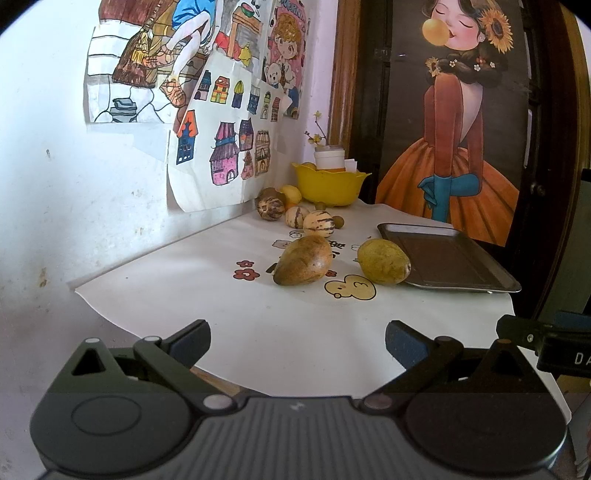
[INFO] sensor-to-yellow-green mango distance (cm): 31
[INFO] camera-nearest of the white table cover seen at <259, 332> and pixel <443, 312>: white table cover seen at <259, 332>
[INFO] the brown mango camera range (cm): 29
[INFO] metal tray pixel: <454, 258>
